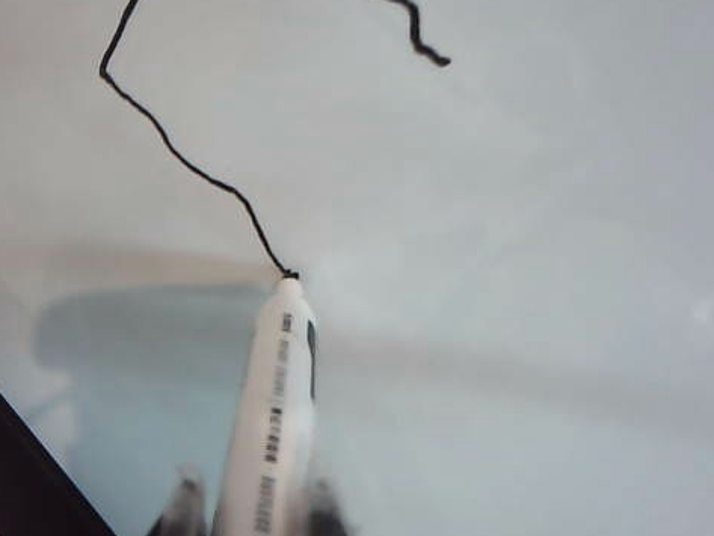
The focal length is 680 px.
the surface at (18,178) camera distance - 9.2 in.
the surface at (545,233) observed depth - 5.7 in.
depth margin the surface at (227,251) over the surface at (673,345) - 2.2 in.
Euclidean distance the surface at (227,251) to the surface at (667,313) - 4.5 in.
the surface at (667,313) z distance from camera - 5.4 in.
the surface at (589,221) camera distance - 5.5 in.
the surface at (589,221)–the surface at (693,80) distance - 1.2 in.
